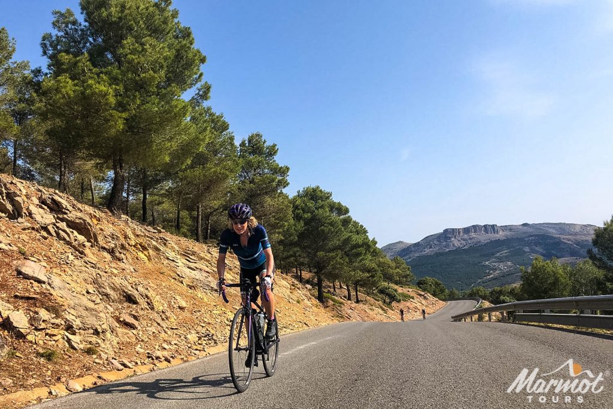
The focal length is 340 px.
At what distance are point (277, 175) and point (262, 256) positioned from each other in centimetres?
2846

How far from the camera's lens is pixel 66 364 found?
5281 mm

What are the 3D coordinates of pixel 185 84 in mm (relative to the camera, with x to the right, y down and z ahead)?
(-7727, -7669, 21594)

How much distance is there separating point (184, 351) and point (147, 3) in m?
20.2

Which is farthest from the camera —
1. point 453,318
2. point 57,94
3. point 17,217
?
point 453,318

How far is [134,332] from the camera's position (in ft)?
25.1

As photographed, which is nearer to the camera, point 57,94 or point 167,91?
point 57,94

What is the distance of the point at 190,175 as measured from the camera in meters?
23.3

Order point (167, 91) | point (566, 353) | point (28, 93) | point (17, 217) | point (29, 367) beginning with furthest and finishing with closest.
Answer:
point (28, 93) > point (167, 91) > point (17, 217) > point (566, 353) > point (29, 367)

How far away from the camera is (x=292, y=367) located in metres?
5.50

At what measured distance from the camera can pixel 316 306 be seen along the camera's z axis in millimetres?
27422

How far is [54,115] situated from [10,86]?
12.6 m

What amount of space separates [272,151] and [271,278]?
3068cm

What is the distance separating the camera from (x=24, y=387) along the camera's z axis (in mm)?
4242

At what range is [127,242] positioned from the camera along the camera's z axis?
1258 cm

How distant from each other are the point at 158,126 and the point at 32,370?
47.3 feet

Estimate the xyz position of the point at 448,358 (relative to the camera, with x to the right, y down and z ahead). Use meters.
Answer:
(2.38, 2.60, 5.68)

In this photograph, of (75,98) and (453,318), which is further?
(453,318)

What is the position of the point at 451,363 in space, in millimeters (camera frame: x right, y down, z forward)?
(2276, 2487, 5285)

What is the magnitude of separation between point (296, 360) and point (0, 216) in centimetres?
845

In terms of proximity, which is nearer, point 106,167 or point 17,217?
point 17,217

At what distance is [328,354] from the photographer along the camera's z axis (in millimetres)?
6711

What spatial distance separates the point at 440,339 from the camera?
864 cm
